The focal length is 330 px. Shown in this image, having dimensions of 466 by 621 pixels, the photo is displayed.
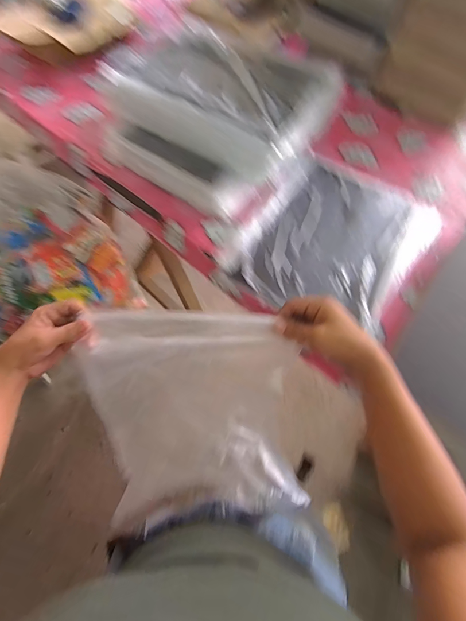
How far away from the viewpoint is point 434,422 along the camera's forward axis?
71.1 cm

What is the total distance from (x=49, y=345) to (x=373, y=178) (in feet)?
2.384

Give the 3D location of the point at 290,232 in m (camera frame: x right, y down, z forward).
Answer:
(0.112, -0.153, 0.651)

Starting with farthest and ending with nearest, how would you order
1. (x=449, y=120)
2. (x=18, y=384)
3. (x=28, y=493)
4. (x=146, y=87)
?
(x=28, y=493)
(x=449, y=120)
(x=146, y=87)
(x=18, y=384)

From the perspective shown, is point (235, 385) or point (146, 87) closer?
point (235, 385)

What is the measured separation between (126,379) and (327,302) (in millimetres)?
282

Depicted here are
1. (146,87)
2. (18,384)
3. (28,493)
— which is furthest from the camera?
(28,493)

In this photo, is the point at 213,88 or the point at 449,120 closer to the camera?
the point at 213,88

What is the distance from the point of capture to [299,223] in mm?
660

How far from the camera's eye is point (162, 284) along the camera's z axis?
4.525 feet

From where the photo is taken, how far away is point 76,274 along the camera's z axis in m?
0.981

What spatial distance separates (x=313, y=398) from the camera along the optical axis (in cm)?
142.4

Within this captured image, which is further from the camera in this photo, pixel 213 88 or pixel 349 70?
pixel 349 70

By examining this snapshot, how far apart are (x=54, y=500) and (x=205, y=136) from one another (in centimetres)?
128.7

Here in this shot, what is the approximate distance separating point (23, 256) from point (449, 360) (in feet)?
3.654

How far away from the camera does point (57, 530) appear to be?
44.68 inches

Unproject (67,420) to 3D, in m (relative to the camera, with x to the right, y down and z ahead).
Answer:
(-0.651, 0.432, 1.302)

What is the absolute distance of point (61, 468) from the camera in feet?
4.032

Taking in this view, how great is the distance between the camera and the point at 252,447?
44.9 cm

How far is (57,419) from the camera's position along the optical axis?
4.248 feet

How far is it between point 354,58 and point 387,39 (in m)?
0.090

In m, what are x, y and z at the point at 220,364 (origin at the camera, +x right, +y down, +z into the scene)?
(-0.016, 0.071, 0.437)

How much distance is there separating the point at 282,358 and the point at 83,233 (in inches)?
32.08
